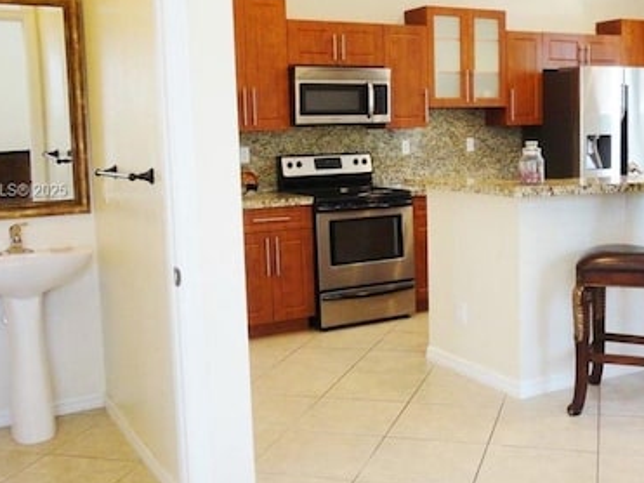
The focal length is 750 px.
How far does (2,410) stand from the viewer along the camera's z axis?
12.0ft

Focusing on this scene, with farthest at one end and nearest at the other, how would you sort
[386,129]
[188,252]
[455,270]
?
[386,129] > [455,270] > [188,252]

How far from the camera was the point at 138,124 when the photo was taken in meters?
2.84

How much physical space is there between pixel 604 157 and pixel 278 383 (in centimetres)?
327

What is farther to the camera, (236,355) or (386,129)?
(386,129)

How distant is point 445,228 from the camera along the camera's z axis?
4.05 metres

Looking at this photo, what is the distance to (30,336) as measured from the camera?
343cm

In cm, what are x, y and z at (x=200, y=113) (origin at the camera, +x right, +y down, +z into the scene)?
(-36, -38, 223)

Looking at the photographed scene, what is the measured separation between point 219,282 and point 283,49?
2.90 meters

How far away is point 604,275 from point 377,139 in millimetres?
2700

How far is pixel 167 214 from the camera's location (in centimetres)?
227

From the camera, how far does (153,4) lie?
7.45 ft

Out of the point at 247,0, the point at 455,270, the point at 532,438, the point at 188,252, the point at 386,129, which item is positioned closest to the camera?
the point at 188,252

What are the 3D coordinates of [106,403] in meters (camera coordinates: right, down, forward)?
(-1.02, 0.77, 3.78)

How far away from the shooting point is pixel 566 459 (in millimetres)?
2928

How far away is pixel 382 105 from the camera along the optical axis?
5205 mm

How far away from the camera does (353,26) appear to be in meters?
5.09

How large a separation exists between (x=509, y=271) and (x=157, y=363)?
5.54 feet

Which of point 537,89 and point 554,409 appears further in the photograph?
point 537,89

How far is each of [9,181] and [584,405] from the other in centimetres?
280

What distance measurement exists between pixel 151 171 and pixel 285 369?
1.87m

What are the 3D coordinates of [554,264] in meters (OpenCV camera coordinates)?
(1.14, 0.12, 3.59)

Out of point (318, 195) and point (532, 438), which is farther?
point (318, 195)
